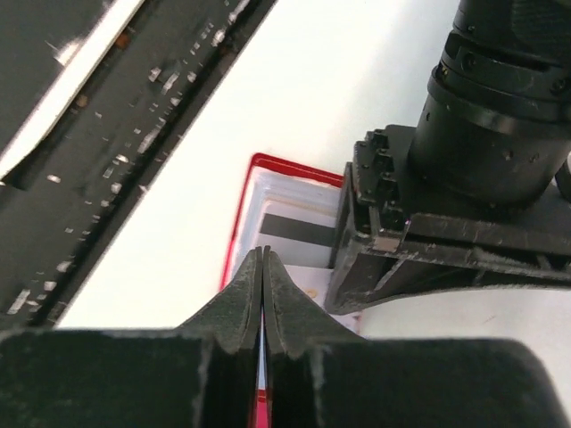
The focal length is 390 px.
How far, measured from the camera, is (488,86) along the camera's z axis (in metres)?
0.13

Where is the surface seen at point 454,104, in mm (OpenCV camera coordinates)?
(62, -40, 144)

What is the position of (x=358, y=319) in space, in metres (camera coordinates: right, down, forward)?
(0.051, 0.075, 0.277)

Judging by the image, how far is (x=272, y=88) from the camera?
0.25 meters

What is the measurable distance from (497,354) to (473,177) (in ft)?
0.44

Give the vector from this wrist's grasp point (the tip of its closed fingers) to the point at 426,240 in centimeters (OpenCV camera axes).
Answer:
(6.8, -0.6, 1.3)

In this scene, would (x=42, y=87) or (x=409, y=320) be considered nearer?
(x=42, y=87)

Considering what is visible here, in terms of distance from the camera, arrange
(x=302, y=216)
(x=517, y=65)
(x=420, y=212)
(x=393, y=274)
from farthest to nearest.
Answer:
1. (x=302, y=216)
2. (x=393, y=274)
3. (x=420, y=212)
4. (x=517, y=65)

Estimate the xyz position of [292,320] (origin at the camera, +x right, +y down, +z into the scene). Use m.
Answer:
(0.001, 0.023, 0.082)

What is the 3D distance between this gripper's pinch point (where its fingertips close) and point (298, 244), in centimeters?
9.1

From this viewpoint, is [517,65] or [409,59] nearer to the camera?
[517,65]

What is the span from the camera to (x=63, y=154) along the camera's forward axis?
0.21 m

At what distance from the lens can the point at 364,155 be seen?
0.19 meters

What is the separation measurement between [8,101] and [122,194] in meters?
0.08

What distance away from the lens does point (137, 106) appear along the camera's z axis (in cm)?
22.2

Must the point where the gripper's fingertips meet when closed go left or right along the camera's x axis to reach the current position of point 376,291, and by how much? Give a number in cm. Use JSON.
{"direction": "right", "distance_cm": 5.7}

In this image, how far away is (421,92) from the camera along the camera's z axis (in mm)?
286

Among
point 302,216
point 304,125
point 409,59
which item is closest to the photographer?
point 302,216

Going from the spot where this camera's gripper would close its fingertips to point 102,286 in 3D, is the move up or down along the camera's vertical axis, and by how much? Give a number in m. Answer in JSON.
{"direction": "down", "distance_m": 0.026}

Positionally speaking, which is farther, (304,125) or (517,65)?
(304,125)

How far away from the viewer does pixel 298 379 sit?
0.04 metres

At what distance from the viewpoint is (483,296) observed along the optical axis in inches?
12.42

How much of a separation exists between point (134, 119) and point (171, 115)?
22 mm

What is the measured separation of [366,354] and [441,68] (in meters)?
0.15

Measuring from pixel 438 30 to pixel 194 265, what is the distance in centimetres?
24.4

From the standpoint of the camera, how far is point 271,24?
0.813 ft
